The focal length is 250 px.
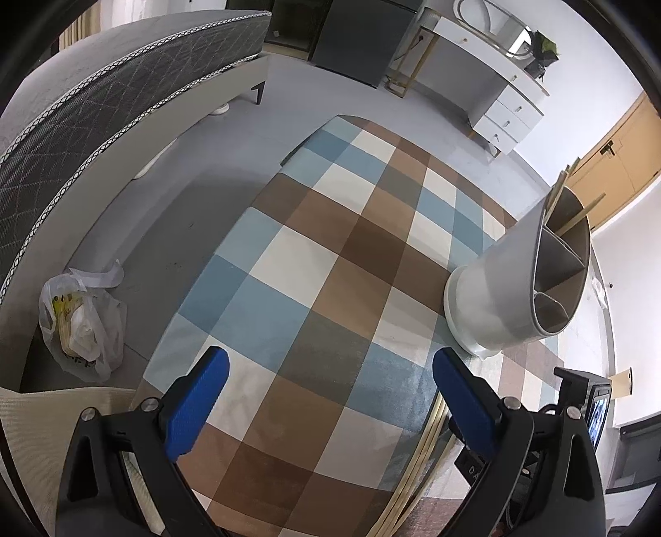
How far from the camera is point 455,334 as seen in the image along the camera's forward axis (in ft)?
0.79

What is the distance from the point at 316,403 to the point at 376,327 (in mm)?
88

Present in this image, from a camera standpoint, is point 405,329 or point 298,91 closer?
point 405,329

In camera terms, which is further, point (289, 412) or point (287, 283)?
point (287, 283)

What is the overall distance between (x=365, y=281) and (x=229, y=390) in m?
0.16

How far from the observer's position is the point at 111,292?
1.467 feet

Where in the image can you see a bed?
(103, 108)

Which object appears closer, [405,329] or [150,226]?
[405,329]

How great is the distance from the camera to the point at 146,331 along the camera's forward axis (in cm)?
45.1

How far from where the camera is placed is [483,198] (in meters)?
0.40

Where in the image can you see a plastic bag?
(83,326)

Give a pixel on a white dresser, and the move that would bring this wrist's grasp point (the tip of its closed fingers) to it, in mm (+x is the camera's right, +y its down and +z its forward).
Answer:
[508, 119], offset (1188, -1106, 987)

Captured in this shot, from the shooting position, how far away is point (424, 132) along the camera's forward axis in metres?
1.18

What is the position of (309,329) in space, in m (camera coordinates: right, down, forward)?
(-0.017, 0.040, 0.213)

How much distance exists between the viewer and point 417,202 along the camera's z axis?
325 millimetres

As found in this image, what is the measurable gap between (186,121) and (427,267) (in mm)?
721

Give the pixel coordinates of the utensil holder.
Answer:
[491,289]

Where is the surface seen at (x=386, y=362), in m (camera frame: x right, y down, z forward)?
(0.052, 0.074, 0.220)

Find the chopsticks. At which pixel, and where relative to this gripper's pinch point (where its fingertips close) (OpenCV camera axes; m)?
(421, 459), offset (0.087, 0.133, 0.056)

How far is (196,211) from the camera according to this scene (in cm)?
59.8

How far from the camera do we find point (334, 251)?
0.826 feet

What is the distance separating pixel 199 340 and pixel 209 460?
9.9 cm
